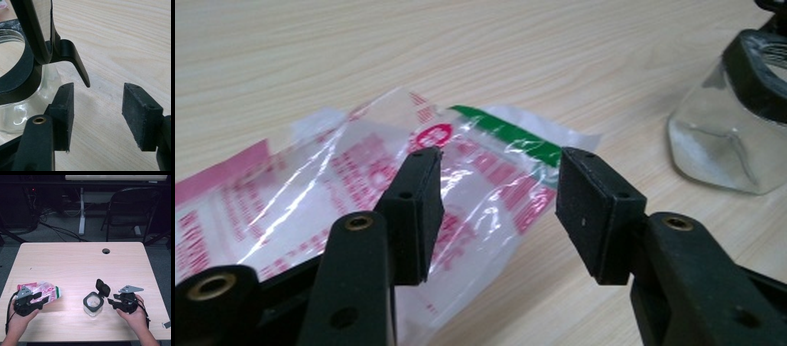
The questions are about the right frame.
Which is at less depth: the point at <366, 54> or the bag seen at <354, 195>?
bag seen at <354, 195>
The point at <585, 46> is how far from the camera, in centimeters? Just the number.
32.1
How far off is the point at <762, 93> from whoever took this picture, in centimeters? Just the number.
16.9
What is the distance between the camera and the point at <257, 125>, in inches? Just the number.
8.3
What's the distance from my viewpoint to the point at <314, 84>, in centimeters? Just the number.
24.1
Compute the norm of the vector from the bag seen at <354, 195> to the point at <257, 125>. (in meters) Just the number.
0.116
